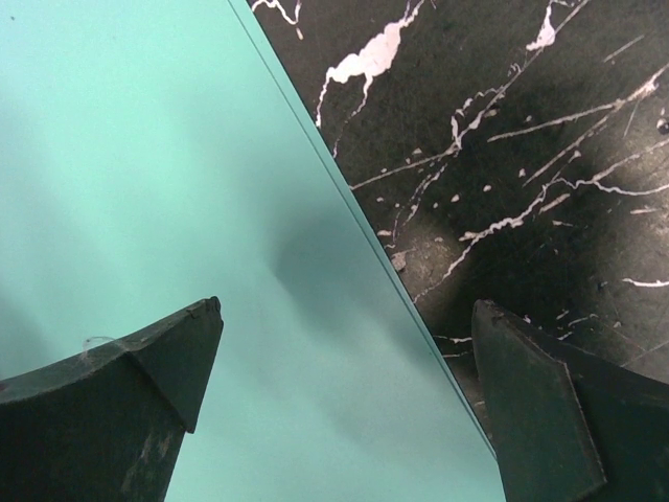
> Would the spot at <38, 323> be more than 20 centimetres from the camera in this shot?
(A) No (B) Yes
(B)
> Would the spot at <9, 342> be more than 10 centimetres from the camera in this shot?
(A) Yes (B) No
(A)
> Would the spot at <486, 85> be more than 20 centimetres from the camera in this shot?
(A) Yes (B) No
(B)
> Would the spot at <489, 446> be more than 10 centimetres from the camera in this shot?
(A) Yes (B) No
(A)
> Would the spot at <620, 351> be more than 9 centimetres from the camera in this shot?
(A) No (B) Yes
(B)
> Would the spot at <617, 306> be more than 10 centimetres from the camera in this shot?
(A) Yes (B) No
(A)
> Tell me the distance from the camera to the spot at <537, 63>.
(A) 5.1 centimetres (B) 12.5 centimetres (C) 19.6 centimetres (D) 8.0 centimetres
(B)
> How much distance lies between the spot at <620, 351> and the spot at <489, 446>, point to point?
(A) 5.7 centimetres (B) 9.5 centimetres
(A)
